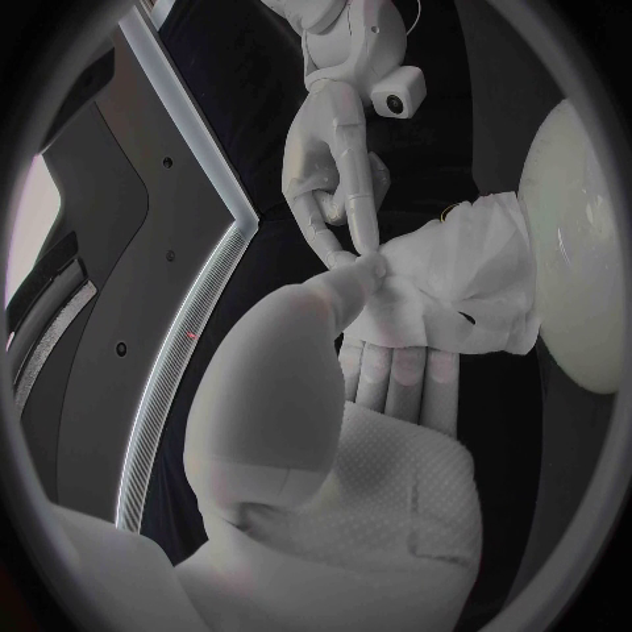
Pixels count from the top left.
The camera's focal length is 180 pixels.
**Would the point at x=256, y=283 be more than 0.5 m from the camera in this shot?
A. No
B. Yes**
B

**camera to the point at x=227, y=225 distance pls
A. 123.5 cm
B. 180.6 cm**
A

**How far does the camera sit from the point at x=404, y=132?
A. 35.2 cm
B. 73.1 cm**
B

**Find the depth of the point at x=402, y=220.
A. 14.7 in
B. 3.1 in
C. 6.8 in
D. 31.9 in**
D

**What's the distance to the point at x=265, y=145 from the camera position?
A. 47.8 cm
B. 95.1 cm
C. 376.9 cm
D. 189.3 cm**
B

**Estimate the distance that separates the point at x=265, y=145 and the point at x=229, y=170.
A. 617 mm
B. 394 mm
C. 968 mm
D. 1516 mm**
B

